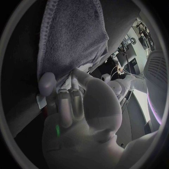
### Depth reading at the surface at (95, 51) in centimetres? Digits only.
11.0

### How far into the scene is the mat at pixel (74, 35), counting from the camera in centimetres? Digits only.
4.3

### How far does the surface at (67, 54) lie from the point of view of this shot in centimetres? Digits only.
6.2

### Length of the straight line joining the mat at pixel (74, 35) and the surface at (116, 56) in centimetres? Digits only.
138.0

